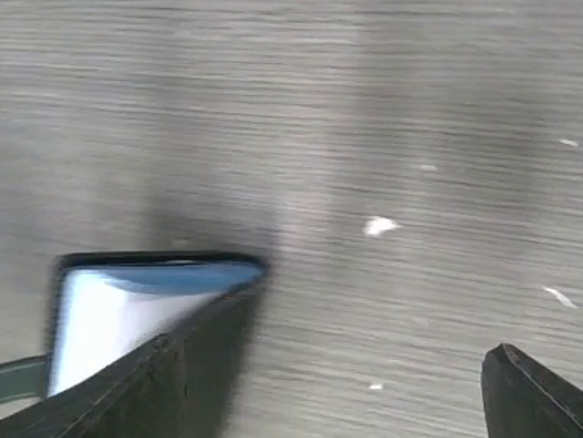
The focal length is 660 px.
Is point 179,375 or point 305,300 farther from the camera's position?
point 305,300

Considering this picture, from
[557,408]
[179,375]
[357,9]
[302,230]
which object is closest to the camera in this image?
[557,408]

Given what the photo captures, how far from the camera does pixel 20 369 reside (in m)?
0.227

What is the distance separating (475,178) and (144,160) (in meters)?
0.127

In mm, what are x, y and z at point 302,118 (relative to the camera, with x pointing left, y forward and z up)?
(-4, 234, 34)

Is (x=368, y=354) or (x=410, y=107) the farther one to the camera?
(x=368, y=354)

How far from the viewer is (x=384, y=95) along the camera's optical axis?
0.221 meters

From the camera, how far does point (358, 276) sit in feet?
0.785

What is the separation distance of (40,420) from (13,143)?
0.710 feet

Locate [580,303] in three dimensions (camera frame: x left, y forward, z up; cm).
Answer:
(-9.6, 21.0, -2.8)

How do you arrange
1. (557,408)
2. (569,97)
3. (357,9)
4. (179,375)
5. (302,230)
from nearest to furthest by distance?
(557,408), (179,375), (569,97), (357,9), (302,230)

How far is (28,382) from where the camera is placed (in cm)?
22.8

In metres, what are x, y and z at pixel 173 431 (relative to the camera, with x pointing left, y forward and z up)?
(0.024, 0.137, -0.044)

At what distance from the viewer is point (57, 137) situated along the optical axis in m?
0.278

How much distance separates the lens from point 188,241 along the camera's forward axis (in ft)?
0.870

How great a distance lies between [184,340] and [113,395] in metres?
0.124

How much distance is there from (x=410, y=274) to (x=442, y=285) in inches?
0.47

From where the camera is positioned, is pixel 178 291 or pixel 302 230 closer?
pixel 178 291

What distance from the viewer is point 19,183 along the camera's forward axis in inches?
11.50

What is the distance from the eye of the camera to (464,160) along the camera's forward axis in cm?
21.5

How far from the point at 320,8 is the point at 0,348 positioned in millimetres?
222

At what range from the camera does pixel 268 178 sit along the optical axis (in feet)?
0.803
